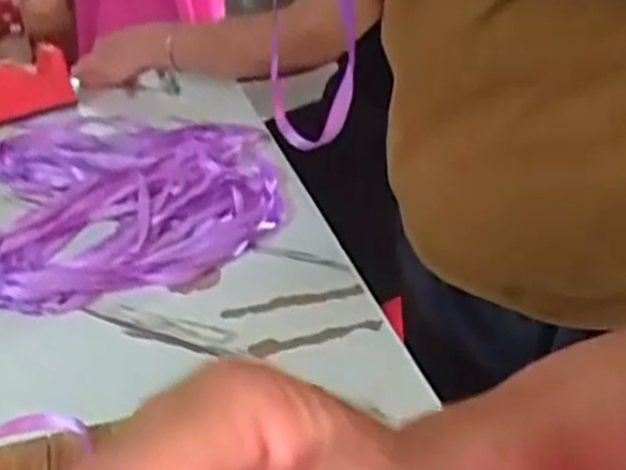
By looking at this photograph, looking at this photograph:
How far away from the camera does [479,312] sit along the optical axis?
571 mm

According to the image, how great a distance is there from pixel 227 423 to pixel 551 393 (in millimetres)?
175

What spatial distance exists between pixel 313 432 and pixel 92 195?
57.5 cm

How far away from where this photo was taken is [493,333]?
0.578 metres

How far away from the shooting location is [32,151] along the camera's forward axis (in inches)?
32.38

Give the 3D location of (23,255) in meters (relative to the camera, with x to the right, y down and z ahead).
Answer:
(-0.231, 0.017, 0.669)

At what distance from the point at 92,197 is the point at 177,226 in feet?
0.296

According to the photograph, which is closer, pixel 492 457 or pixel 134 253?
pixel 492 457

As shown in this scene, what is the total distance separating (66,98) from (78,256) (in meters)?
0.403

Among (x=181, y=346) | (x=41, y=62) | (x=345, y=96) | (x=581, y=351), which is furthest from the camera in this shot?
(x=41, y=62)

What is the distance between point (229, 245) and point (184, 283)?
0.174 ft

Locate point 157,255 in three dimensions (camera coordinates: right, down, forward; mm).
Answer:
(-121, 16, 652)

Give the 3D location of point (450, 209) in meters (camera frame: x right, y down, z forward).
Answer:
(0.086, -0.016, 0.519)

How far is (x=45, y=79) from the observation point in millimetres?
998

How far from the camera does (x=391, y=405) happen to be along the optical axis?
53.6cm

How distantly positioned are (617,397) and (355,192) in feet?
3.017

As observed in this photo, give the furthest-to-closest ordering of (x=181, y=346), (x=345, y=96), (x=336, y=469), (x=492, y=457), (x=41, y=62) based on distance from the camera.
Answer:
(x=41, y=62) > (x=181, y=346) > (x=345, y=96) > (x=492, y=457) > (x=336, y=469)

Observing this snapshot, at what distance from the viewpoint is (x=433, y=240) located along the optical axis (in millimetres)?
545

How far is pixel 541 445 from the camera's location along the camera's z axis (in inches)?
11.26

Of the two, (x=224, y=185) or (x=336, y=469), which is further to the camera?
(x=224, y=185)

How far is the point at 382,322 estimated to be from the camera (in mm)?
563

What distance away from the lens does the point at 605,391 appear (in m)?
0.329
